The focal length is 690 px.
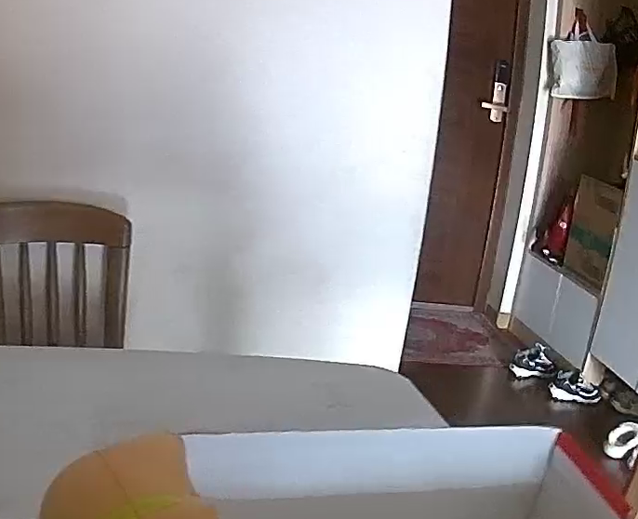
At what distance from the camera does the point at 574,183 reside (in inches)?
119.90

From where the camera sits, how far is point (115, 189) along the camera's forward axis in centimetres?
130.5

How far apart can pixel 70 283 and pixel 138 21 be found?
20.70 inches

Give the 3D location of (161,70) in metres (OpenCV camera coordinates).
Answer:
(-0.280, -0.368, 1.262)

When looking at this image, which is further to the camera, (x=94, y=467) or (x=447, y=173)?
(x=447, y=173)

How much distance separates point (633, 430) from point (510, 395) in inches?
20.76

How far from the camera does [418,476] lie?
429 millimetres

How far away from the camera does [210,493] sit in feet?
1.254

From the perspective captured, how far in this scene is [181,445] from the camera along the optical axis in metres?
0.151

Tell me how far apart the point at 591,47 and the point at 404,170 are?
6.397ft

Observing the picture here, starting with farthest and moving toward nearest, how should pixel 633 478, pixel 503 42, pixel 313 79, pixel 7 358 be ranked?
1. pixel 503 42
2. pixel 313 79
3. pixel 633 478
4. pixel 7 358

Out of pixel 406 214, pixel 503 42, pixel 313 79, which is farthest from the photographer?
pixel 503 42

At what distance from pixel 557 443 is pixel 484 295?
305.1 centimetres

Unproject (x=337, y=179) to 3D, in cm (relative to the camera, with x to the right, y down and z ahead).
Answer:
(4.0, -16.3, 140.9)

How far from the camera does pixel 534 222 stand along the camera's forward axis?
3.168 m

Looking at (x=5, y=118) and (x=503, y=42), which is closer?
(x=5, y=118)

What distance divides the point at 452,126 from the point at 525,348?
3.451ft

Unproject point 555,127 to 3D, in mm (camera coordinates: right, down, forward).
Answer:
(1102, -645, 3052)

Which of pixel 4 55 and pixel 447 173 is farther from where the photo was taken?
pixel 447 173

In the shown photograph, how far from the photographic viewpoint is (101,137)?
1269 mm

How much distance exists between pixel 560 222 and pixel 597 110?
575mm

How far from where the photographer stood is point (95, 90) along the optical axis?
1.240m

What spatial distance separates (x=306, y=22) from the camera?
1.299 m
